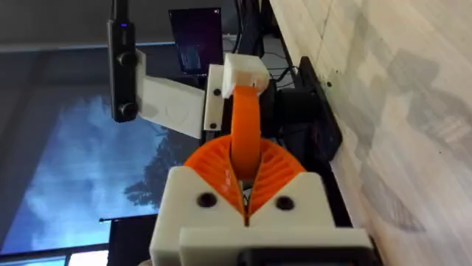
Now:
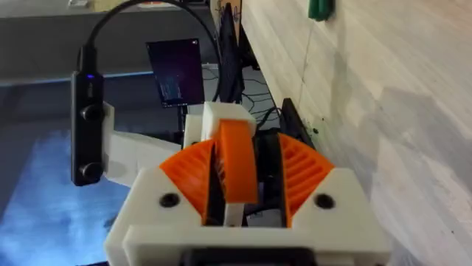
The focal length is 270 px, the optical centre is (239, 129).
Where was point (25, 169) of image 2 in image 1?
[53, 131]
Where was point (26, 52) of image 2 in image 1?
[53, 18]
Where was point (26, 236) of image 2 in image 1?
[55, 192]
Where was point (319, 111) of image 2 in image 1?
[335, 64]
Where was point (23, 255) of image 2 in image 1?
[53, 208]
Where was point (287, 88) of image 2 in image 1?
[306, 46]
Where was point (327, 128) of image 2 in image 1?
[340, 81]
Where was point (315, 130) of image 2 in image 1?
[329, 83]
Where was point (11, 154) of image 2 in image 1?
[41, 116]
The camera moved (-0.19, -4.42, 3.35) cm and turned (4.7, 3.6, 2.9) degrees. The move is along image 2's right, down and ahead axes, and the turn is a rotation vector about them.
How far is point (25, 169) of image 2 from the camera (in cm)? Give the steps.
In image 1: (53, 131)
Lens distortion: small
With the camera's turn undone = (53, 131) rotated by (-4.7, -3.6, -2.9) degrees = (27, 164)
Parallax in y = 164 - 169 = -5 px, too small to triangulate
Depth ~ 257.7 cm
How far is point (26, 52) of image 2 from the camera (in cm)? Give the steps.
In image 1: (53, 18)
Lens distortion: small
With the camera's turn undone = (53, 18) rotated by (-4.7, -3.6, -2.9) degrees = (28, 49)
Parallax in y = 49 - 52 = -3 px, too small to triangulate
Depth ~ 285.1 cm
